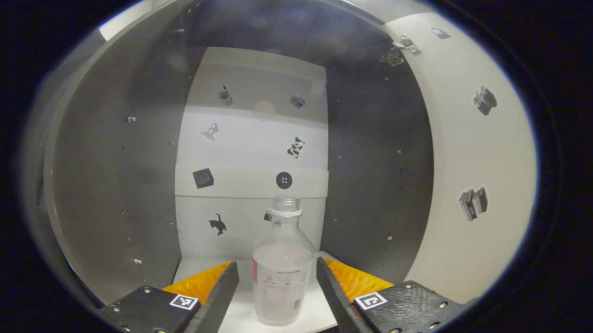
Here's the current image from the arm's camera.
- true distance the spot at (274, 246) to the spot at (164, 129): 9.8 inches.
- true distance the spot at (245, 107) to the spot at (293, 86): 6.2 inches.
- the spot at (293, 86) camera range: 17.0 inches.
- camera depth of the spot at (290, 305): 5.3 inches.
